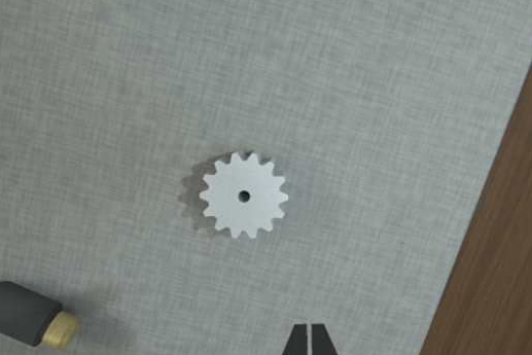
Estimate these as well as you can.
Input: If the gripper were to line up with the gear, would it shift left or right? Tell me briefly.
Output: Pretty sure it's left.
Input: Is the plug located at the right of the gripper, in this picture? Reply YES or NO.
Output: NO
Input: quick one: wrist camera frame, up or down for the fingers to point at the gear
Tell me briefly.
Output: Move up in the image.
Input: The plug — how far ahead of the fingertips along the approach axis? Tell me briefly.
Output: Roughly 101 mm.
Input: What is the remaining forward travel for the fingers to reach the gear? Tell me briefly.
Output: 107 mm or so.
